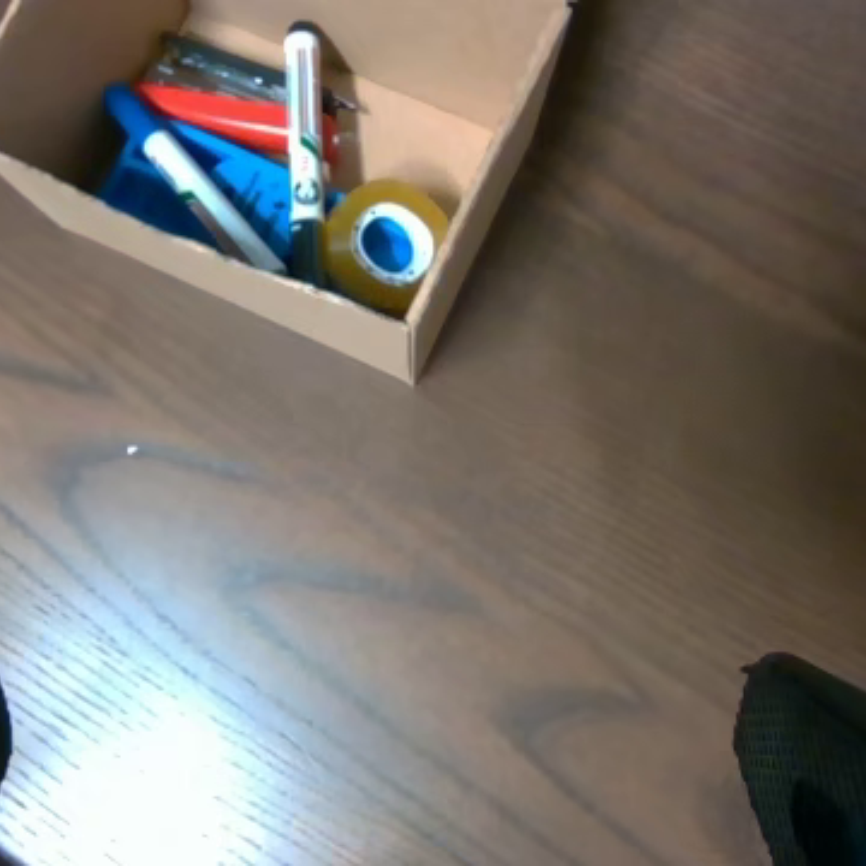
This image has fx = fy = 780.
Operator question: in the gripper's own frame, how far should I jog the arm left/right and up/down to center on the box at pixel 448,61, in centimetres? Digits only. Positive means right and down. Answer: (3.5, -7.6)
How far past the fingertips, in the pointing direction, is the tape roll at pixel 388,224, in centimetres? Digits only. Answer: 27.0
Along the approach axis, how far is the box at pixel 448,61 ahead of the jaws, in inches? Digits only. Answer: 12.0
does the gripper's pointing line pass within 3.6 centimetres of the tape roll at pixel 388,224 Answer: yep
